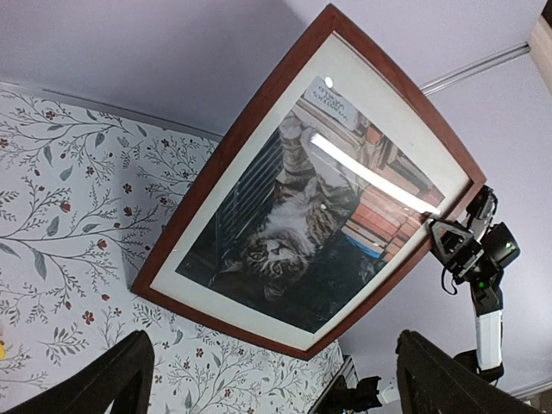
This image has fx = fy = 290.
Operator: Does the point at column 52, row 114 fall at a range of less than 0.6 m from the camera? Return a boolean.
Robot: true
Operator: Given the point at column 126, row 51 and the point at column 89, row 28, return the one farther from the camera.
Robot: point at column 126, row 51
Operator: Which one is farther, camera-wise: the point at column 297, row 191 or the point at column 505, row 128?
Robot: point at column 505, row 128
